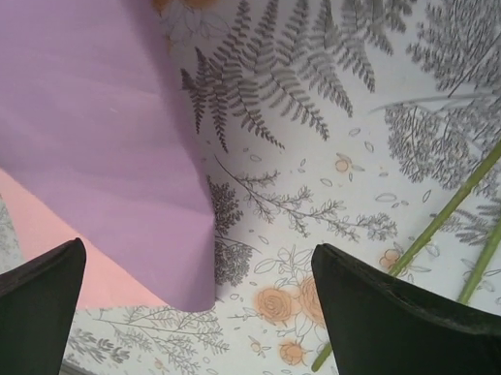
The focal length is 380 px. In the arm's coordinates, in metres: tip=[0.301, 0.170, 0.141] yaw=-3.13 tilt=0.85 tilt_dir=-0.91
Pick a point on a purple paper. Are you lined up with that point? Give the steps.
Purple paper: pixel (104, 156)
Going straight down, the gripper lands at: (308, 193)
Offset right in the image ~ -0.081 m
Offset up in the image ~ 0.029 m
Image right, in the arm's axes = (cos(yaw), sin(yaw)) = (cos(-3.13), sin(-3.13)) = (-1.000, -0.012)
Image up, in the arm's axes = (-sin(yaw), cos(yaw)) = (0.012, -1.000)
Move = offset right * image right + offset up * image up = -0.081 * (-1.000, -0.012) + 0.029 * (0.012, -1.000) = (0.081, -0.028) m
Target = tip + move = (0.301, 0.170) + (0.081, -0.028) = (0.382, 0.142) m
Distance to move = sqrt(0.081**2 + (-0.028)**2) = 0.086 m
Lined up (within 0.02 m)? 0.086 >= 0.02, so no
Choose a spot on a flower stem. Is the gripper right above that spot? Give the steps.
Flower stem: pixel (418, 245)
Going straight down, the gripper lands at: (308, 193)
Offset right in the image ~ 0.068 m
Offset up in the image ~ -0.018 m
Image right, in the arm's axes = (cos(yaw), sin(yaw)) = (cos(-3.13), sin(-3.13)) = (-1.000, -0.012)
Image up, in the arm's axes = (-sin(yaw), cos(yaw)) = (0.012, -1.000)
Move = offset right * image right + offset up * image up = 0.068 * (-1.000, -0.012) + (-0.018) * (0.012, -1.000) = (-0.068, 0.017) m
Target = tip + move = (0.301, 0.170) + (-0.068, 0.017) = (0.233, 0.187) m
Distance to move = sqrt((-0.068)**2 + 0.017**2) = 0.070 m
Lined up (within 0.02 m)? 0.070 >= 0.02, so no
